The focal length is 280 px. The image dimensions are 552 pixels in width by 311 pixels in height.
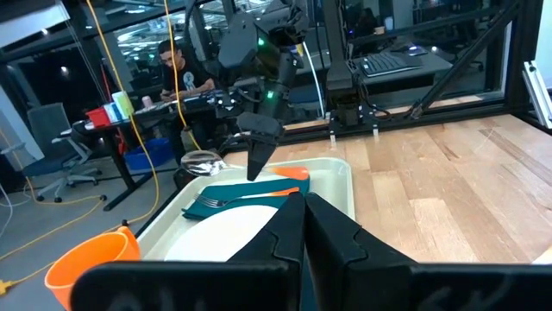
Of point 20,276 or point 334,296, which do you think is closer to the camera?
point 334,296

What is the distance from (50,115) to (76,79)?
0.742m

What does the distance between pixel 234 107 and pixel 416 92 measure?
2.558ft

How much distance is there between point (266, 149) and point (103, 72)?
151.68 inches

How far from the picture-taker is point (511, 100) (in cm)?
63.0

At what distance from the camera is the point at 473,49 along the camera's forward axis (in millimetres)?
613

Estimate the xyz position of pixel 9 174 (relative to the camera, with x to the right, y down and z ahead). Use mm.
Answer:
(-3311, 185, 3402)

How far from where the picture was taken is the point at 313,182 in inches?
21.41

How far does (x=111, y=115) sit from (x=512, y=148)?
2435 millimetres

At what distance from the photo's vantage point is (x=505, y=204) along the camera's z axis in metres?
0.389

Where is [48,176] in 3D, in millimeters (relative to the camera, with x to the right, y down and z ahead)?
(-2945, 226, 3543)

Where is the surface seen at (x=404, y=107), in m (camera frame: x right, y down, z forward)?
(0.343, -0.140, 0.756)

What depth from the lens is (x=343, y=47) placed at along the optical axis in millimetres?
641

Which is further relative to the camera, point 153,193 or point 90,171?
point 90,171

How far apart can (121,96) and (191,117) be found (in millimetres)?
588

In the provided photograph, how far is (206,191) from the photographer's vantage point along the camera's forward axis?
0.582 m

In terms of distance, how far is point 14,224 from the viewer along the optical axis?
272.2cm

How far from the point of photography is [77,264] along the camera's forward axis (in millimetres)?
333

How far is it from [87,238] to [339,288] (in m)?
2.678

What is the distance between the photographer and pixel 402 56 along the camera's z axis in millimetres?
1189

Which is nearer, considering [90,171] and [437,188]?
[437,188]

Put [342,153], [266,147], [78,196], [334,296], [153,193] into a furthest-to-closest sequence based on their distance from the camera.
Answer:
[78,196] → [153,193] → [342,153] → [266,147] → [334,296]

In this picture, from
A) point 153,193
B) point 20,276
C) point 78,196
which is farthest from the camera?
point 78,196
